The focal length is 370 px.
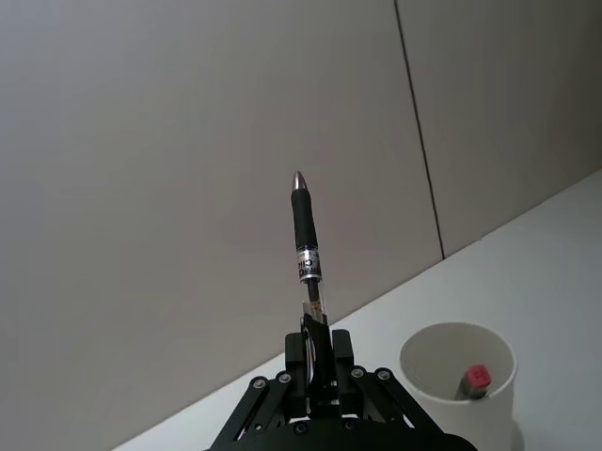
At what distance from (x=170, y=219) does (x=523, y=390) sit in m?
0.415

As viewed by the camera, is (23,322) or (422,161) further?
(422,161)

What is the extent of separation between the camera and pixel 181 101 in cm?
41.0

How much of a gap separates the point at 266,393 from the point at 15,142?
1.206ft

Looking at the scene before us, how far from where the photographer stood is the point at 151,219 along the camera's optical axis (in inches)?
16.71

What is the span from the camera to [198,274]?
0.461 metres

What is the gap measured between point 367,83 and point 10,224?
0.441 m

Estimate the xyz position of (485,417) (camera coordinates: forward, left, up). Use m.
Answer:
(0.253, -0.126, -0.136)

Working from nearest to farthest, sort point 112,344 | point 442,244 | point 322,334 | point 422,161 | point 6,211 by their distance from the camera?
point 322,334, point 6,211, point 112,344, point 422,161, point 442,244

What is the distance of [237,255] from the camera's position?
0.475 metres

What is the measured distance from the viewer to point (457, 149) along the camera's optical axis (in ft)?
1.893

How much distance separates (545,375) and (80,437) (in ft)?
1.732

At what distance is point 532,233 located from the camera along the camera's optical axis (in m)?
0.603

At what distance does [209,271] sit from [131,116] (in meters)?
0.200

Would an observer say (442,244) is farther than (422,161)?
Yes

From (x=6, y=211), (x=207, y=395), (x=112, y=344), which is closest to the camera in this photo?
(x=6, y=211)

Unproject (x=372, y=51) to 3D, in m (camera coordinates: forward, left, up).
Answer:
(0.486, -0.093, 0.223)

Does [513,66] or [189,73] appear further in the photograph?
[513,66]

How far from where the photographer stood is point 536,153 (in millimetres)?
649

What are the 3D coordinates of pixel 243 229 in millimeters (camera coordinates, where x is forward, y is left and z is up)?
(471, 75, -12)

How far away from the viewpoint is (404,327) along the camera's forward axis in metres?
0.489

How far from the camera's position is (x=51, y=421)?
42.5 centimetres

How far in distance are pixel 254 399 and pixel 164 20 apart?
39.2 cm
